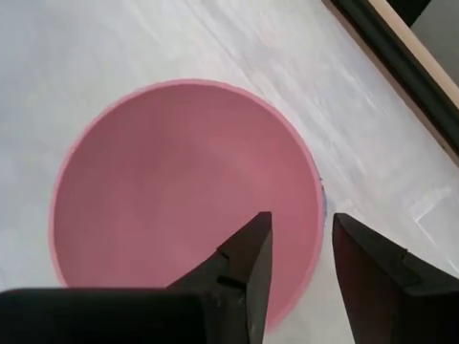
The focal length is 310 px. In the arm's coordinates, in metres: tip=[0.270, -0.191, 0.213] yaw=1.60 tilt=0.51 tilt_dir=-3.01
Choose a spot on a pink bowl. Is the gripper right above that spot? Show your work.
Pink bowl: at (154, 194)
Going straight down, the gripper lands at: (292, 222)
Gap right in the picture ~ -0.099 m
Gap up in the picture ~ 0.021 m
Picture right, in the arm's axes = (cos(yaw), sin(yaw)) = (cos(1.60), sin(1.60)) = (-0.029, 1.000)
Picture up, in the arm's axes = (-sin(yaw), cos(yaw)) = (-1.000, -0.029)
Move = gap right * picture right + gap up * picture up = -0.099 * (-0.029, 1.000) + 0.021 * (-1.000, -0.029) = (-0.018, -0.100) m
Goal = tip + move = (0.270, -0.191) + (-0.018, -0.100) = (0.252, -0.291) m
Distance to move = sqrt((-0.018)**2 + (-0.100)**2) = 0.102 m
Lined up (within 0.02 m)? 0.102 >= 0.02, so no
